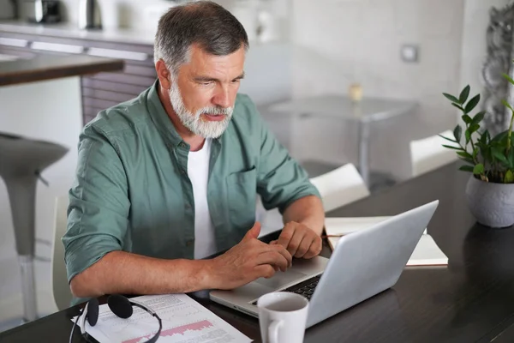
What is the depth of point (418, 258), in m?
1.585
